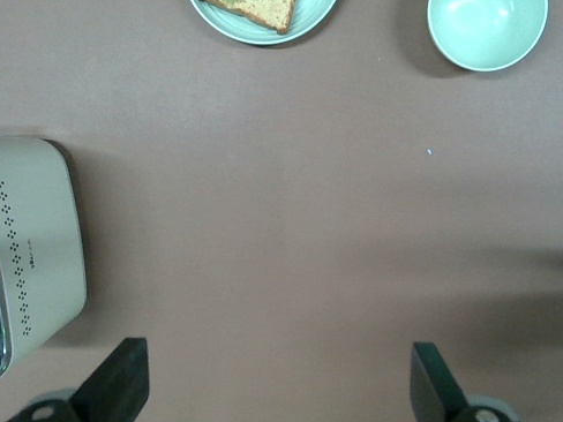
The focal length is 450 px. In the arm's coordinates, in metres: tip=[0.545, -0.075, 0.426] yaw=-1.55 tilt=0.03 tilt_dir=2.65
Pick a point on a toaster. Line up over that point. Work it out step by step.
Toaster: at (15, 245)
Going straight down, the gripper lands at: (305, 207)
Offset right in the image ~ -0.299 m
Offset up in the image ~ -0.016 m
Image right, in the arm's axes = (cos(yaw), sin(yaw)) = (cos(-1.55), sin(-1.55)) = (0.021, -1.000)
Image up, in the arm's axes = (-sin(yaw), cos(yaw)) = (1.000, 0.021)
Move = offset right * image right + offset up * image up = -0.299 * (0.021, -1.000) + (-0.016) * (1.000, 0.021) = (-0.022, 0.299) m
New position = tip + move = (0.545, -0.075) + (-0.022, 0.299) = (0.523, 0.224) m
Length of the move = sqrt((-0.022)**2 + 0.299**2) = 0.300 m
Lined up before the move (within 0.02 m)? 0.300 >= 0.02, so no
